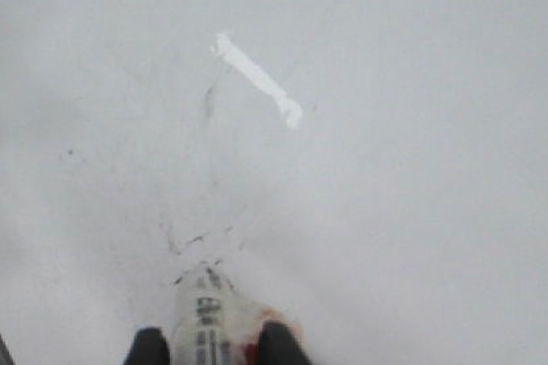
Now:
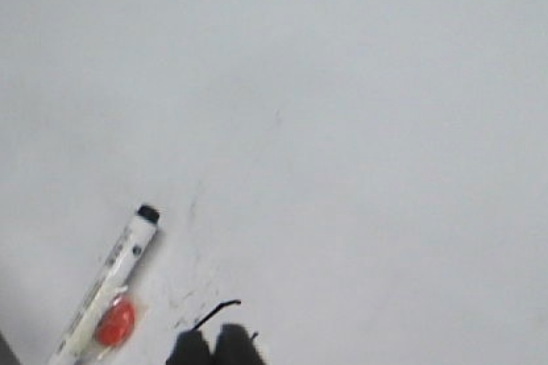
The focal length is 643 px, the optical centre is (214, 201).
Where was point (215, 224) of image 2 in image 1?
[244, 133]
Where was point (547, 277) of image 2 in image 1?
out of view
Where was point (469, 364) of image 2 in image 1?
out of view
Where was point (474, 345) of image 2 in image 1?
out of view
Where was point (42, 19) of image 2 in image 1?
out of view
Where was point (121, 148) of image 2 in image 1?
out of view
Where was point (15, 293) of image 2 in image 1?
out of view
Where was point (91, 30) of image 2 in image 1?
out of view
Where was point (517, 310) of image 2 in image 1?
out of view
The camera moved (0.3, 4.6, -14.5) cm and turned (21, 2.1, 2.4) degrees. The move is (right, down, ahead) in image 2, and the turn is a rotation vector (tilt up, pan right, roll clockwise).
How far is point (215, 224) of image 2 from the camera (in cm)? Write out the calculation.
Match in image 1: (244, 133)
Lens distortion: small
With the camera's turn undone = (244, 133) rotated by (-21, -2.1, -2.4) degrees = (223, 372)
Shift in y = 372 − 224 = 148 px
Pixels from centre = 372 − 201 = 171 px
Depth = (focal length × move down − pixels from centre × move ahead) / shift = (643 × 4.6 − 171 × (-14.5)) / 148 = (2957.8 − (-2479.5)) / 148 = 5437.3 / 148 = 36.7 cm
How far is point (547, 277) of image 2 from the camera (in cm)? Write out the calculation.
Match in image 1: out of view, so can't triangulate
Depth ≈ 26.5 cm
